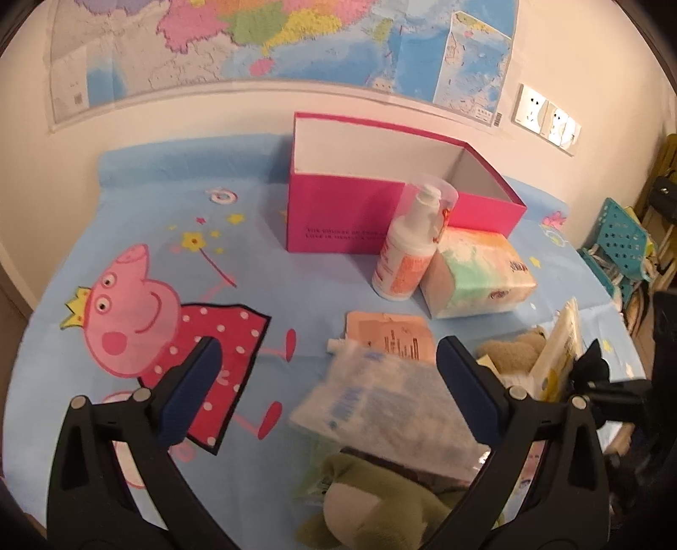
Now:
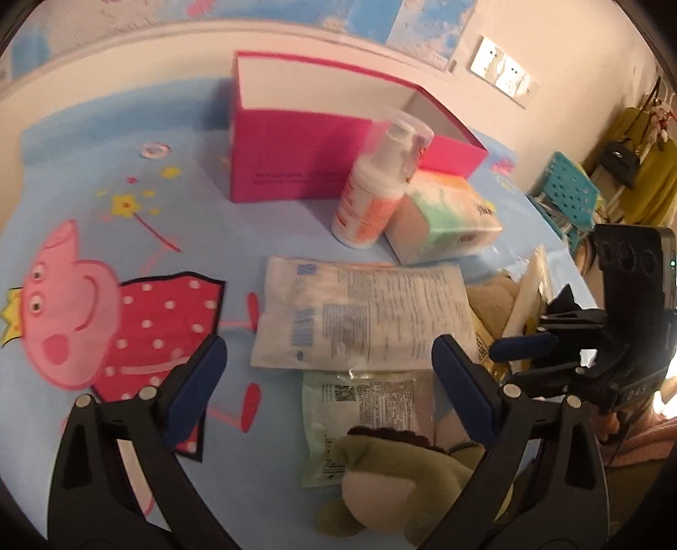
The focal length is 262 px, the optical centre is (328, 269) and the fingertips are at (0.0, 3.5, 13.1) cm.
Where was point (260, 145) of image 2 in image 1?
[311, 205]
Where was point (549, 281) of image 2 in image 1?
[579, 336]
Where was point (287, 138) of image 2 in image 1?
[333, 200]
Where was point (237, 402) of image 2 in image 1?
[260, 414]
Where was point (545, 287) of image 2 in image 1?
[574, 343]
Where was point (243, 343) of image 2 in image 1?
[276, 368]
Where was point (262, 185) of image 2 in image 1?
[313, 239]
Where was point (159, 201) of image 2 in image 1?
[223, 241]
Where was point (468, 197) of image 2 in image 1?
[502, 255]
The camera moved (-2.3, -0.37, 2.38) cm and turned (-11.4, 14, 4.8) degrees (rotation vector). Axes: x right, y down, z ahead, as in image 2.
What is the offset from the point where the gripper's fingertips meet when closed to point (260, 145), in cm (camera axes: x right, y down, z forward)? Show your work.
Match in image 1: (311, 205)
Lens distortion: too large to triangulate
Estimated depth ≈ 17.0 cm
Right of the camera ≈ -4.9 cm
Down from the camera ≈ -9.0 cm
From the fingertips = (right, down, depth) − fingertips = (-4.9, -9.0, 17.0) − (0.0, 3.5, 13.1) = (-4.9, -12.5, 3.9) cm
Is that point where the fingertips would close? no
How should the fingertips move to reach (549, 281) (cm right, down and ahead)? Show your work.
Match in image 1: (579, 336)
Lens distortion: too large to triangulate
Estimated depth ≈ 19.7 cm
Right of the camera ≈ 22.6 cm
Down from the camera ≈ 1.2 cm
From the fingertips = (right, down, depth) − fingertips = (22.6, 1.2, 19.7) − (0.0, 3.5, 13.1) = (22.6, -2.3, 6.6) cm
Is that point where the fingertips would close? no
